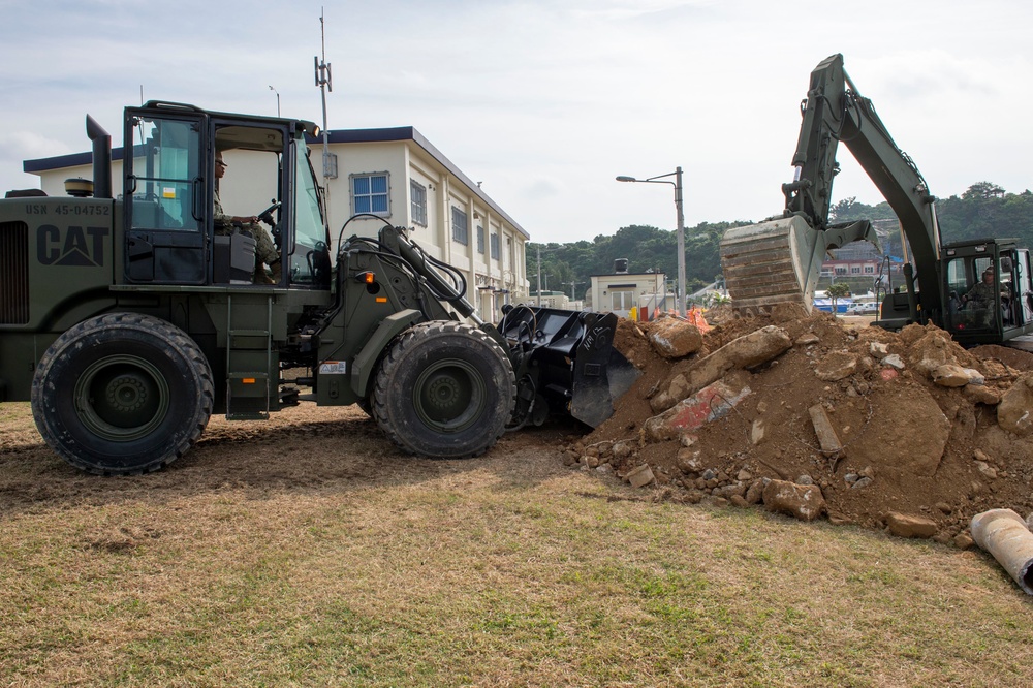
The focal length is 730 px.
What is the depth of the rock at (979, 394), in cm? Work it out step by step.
Edges: (962, 393), (1000, 396)
True size ~ 30.0 cm
Size in the image = sqrt((1000 - 962)**2 + (396 - 393)**2) = 38 px
Depth = focal length * true size / size in the image = 730 * 30.0 / 38 = 576.3 cm
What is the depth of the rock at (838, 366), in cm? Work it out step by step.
Edges: (814, 369), (856, 369)
True size ~ 34.8 cm
Size in the image = 856 - 814 = 42 px
Depth = focal length * true size / size in the image = 730 * 34.8 / 42 = 604.9 cm
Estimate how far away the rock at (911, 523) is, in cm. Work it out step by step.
Edges: (886, 522), (938, 530)
True size ~ 33.1 cm
Size in the image = sqrt((938 - 886)**2 + (530 - 522)**2) = 53 px
Depth = focal length * true size / size in the image = 730 * 33.1 / 53 = 455.9 cm
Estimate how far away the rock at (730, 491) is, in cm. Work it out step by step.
Edges: (711, 494), (745, 485)
True size ~ 26.0 cm
Size in the image = sqrt((745 - 711)**2 + (494 - 485)**2) = 35 px
Depth = focal length * true size / size in the image = 730 * 26.0 / 35 = 542.3 cm
